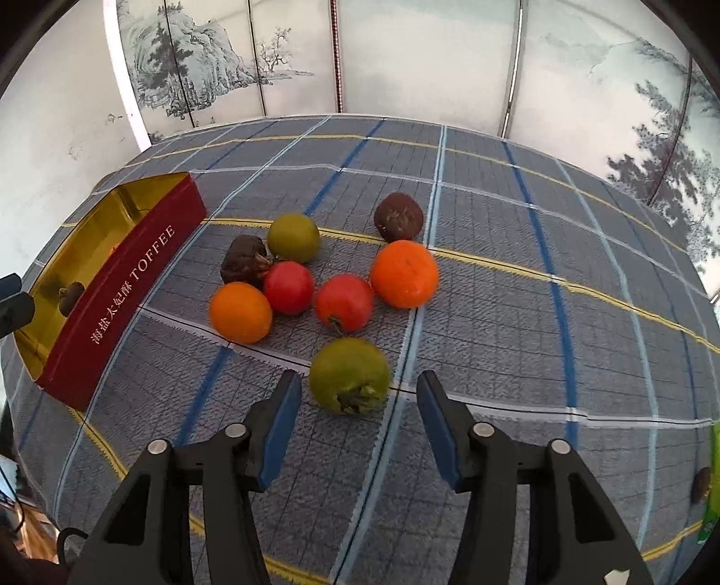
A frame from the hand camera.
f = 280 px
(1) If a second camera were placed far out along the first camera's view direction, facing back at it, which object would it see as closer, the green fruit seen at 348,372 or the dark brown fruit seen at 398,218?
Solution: the dark brown fruit
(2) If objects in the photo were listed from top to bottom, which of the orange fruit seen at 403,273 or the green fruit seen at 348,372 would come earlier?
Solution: the orange fruit
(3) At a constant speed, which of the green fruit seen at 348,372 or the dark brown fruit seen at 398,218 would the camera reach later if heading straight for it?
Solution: the dark brown fruit
